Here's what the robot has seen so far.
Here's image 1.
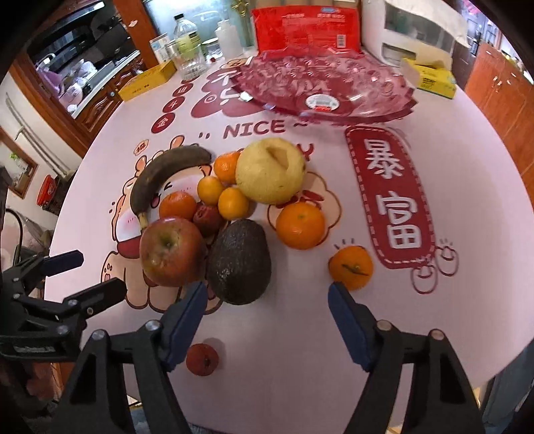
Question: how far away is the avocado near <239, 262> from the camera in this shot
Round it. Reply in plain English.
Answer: Its depth is about 0.15 meters.

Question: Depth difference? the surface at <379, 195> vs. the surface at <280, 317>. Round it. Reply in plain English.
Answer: Looks like 0.03 meters.

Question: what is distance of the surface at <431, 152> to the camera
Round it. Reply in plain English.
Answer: 0.22 meters from the camera.

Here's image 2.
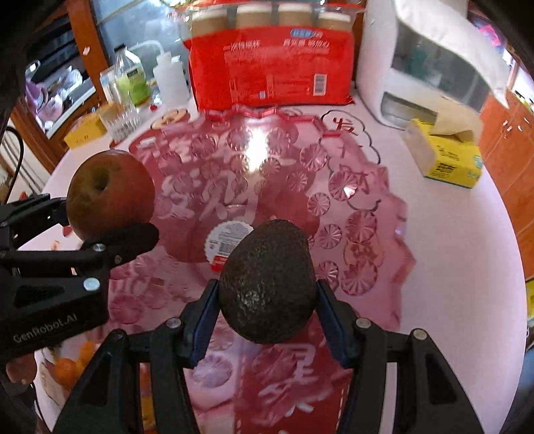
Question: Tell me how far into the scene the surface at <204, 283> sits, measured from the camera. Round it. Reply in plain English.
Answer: 0.18 meters.

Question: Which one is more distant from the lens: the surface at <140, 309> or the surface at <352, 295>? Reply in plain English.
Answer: My answer is the surface at <140, 309>.

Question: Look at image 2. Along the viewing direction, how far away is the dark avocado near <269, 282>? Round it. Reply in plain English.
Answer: Close to 0.10 meters.

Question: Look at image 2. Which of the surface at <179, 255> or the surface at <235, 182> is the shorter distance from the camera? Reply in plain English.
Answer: The surface at <179, 255>, it seems.

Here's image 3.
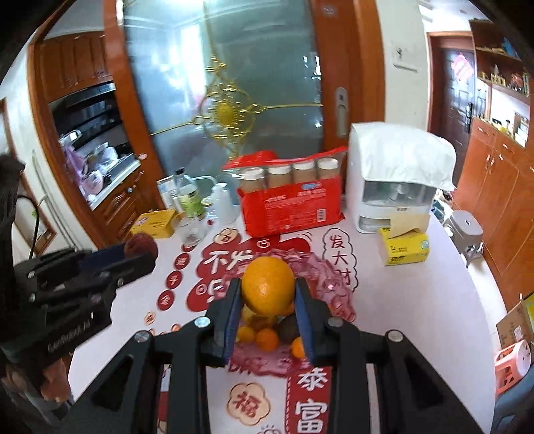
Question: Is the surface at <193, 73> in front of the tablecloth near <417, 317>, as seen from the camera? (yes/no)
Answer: No

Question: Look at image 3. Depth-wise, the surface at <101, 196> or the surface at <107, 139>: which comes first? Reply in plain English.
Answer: Going with the surface at <101, 196>.

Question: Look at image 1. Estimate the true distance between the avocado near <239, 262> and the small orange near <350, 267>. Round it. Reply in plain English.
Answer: 0.09 meters

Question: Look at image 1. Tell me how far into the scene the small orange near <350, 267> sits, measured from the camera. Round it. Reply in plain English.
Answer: The small orange near <350, 267> sits about 0.16 meters away.

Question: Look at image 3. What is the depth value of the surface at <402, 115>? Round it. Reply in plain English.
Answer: Close to 0.45 meters.

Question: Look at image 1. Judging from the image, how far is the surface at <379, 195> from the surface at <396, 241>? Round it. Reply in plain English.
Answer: Estimated: 0.06 meters.

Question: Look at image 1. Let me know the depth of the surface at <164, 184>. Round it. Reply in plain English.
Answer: 0.26 meters or so.

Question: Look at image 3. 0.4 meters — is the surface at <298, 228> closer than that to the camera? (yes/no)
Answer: No

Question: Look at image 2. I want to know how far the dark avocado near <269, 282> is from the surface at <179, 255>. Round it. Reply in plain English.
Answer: Roughly 0.13 meters in a straight line.

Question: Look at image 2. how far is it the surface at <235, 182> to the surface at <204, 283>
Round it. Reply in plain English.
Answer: They're about 0.12 meters apart.

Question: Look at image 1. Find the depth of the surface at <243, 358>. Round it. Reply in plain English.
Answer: I'd say 0.17 meters.

